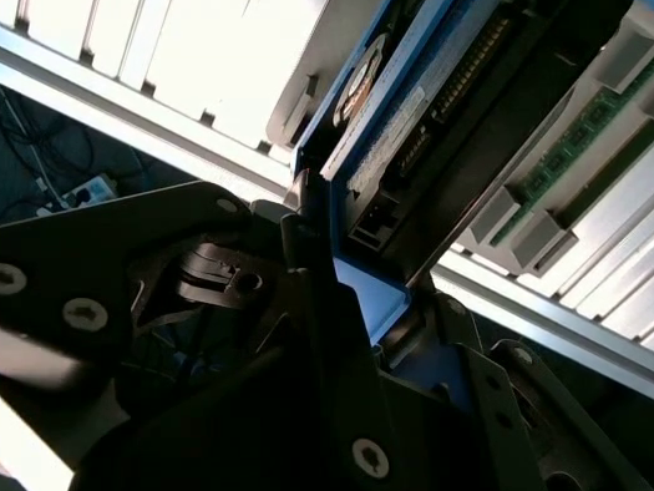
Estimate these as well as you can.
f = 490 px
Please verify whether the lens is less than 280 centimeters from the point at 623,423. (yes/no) yes
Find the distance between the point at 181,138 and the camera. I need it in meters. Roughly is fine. It's 0.32 meters away.
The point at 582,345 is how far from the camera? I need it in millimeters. Its depth is about 399 millimeters.
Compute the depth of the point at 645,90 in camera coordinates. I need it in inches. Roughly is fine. The point at 645,90 sits about 11 inches away.
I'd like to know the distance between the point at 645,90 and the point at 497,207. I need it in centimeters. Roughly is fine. Roughly 10 centimeters in a straight line.
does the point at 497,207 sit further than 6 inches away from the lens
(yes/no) yes
